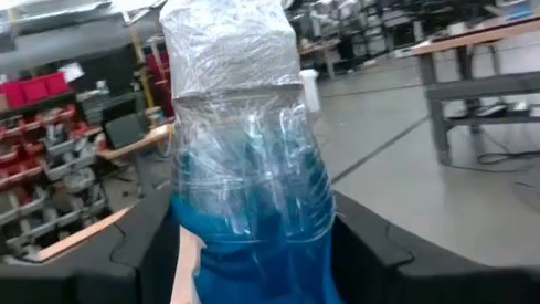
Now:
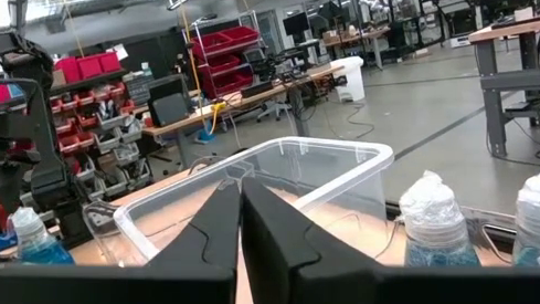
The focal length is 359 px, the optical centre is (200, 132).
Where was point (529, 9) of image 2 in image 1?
[461, 24]
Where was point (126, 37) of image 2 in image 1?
[81, 54]
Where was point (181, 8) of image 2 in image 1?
[137, 24]
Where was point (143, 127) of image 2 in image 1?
[95, 151]
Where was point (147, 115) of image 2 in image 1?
[101, 137]
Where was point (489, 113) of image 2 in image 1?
[433, 121]
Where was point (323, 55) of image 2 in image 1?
hidden
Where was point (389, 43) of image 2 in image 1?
[340, 55]
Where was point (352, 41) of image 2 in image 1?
[306, 54]
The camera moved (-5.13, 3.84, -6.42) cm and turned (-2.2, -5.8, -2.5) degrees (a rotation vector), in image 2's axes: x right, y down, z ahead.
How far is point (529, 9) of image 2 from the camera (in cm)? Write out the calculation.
Same point in image 1: (461, 24)
Lens distortion: small
Corrected for the turn = (461, 24) rotated by (2.2, 5.8, 2.5) degrees = (530, 12)
Shift in y = 12 - 9 = 3 px, too small to triangulate
Depth by eye ≈ 209.8 cm
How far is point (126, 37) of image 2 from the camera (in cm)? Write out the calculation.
Same point in image 1: (81, 54)
Lens distortion: small
Corrected for the turn = (81, 54) rotated by (2.2, 5.8, 2.5) degrees = (123, 38)
Shift in x = 123 - 126 = -3 px, too small to triangulate
Depth by eye ≈ 505.7 cm
